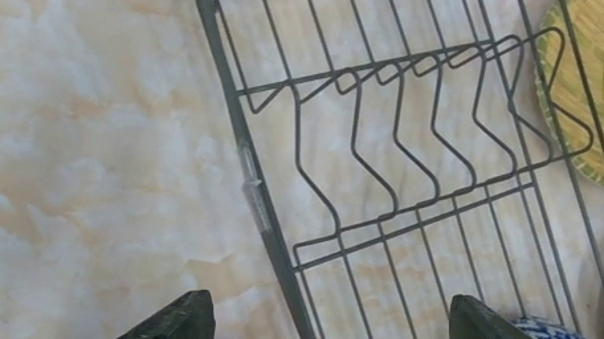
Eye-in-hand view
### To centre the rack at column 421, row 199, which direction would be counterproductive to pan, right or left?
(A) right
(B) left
(B) left

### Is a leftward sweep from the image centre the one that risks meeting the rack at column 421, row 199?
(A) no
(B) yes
(A) no

